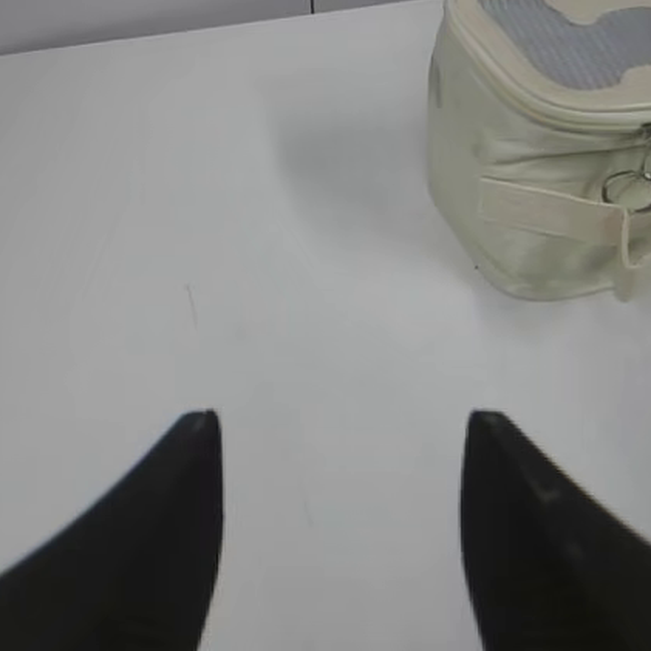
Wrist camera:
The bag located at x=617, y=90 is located 32.0 centimeters from the end effector's fingertips.
